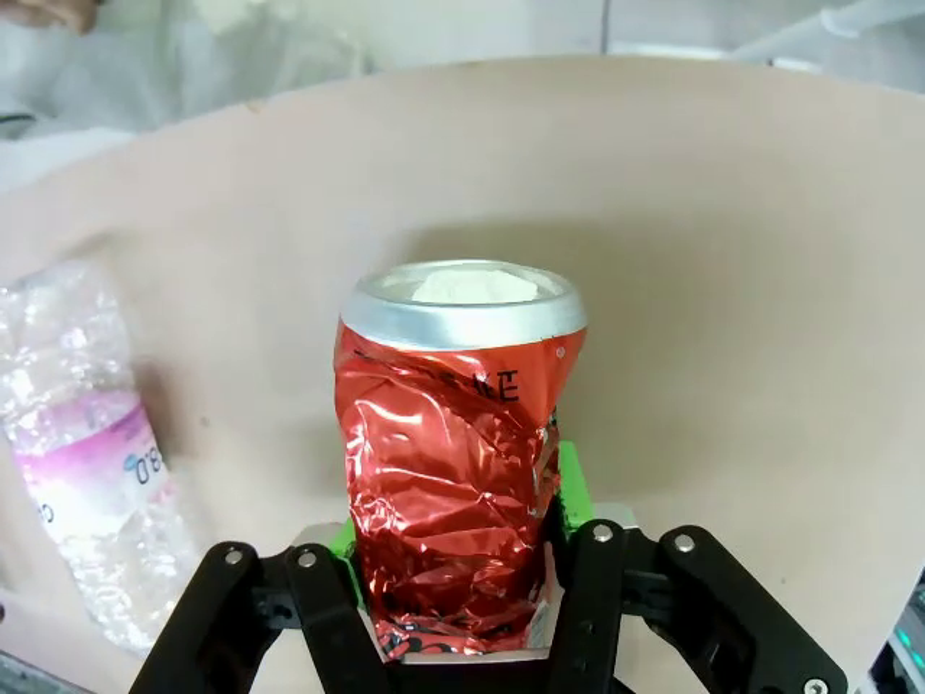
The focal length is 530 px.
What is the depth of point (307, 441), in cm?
16.0
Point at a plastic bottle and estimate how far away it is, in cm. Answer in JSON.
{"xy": [104, 492], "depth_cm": 12.5}
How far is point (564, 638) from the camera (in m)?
0.08
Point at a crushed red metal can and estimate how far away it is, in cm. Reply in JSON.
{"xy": [448, 386], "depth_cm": 10.5}
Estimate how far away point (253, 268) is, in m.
0.14
